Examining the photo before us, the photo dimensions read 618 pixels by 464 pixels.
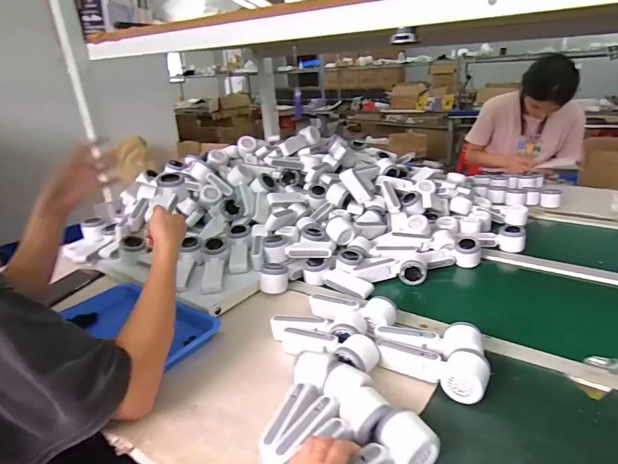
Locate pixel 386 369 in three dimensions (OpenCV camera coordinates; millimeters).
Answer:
(122, 214, 614)

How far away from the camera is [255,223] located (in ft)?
3.478

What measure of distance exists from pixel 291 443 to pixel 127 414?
229 millimetres

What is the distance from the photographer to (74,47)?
1142 millimetres

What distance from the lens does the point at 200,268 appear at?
35.42 inches

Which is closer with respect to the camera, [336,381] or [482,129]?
[336,381]

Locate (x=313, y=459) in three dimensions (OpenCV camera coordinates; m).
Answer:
(0.006, 0.231, 0.408)

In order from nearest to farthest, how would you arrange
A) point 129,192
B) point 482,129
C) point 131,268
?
point 131,268 → point 129,192 → point 482,129

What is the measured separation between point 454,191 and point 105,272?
3.087 ft

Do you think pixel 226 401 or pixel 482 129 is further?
pixel 482 129

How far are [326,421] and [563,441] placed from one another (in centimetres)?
29.8

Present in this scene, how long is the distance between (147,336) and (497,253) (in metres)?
0.776

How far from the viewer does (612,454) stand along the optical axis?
44.8 centimetres

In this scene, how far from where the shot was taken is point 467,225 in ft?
3.387

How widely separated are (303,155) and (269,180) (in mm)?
139

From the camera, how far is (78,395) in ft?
1.638

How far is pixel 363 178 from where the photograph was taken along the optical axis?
111.1 cm

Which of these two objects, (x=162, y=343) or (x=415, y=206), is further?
(x=415, y=206)

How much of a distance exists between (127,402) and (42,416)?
103 millimetres

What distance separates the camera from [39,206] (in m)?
0.784

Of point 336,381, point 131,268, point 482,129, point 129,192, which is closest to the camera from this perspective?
point 336,381

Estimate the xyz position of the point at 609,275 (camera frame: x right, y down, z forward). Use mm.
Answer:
(649, 94, 808)

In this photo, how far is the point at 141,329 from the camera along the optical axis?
23.19 inches
